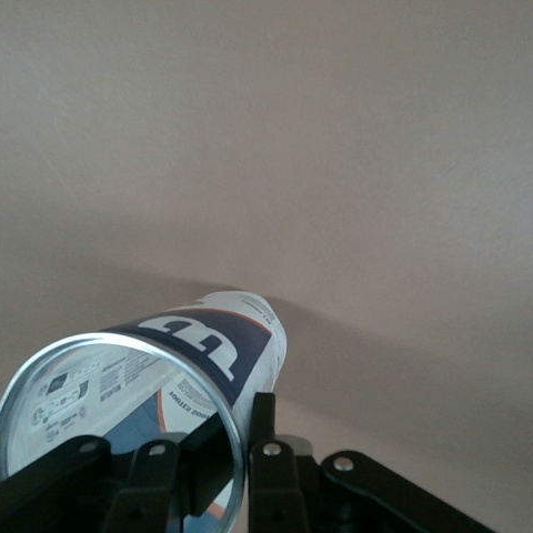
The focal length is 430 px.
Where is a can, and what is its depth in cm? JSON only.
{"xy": [133, 382], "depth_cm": 21.1}
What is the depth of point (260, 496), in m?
0.094
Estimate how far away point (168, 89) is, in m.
0.311
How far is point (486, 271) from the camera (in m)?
0.311
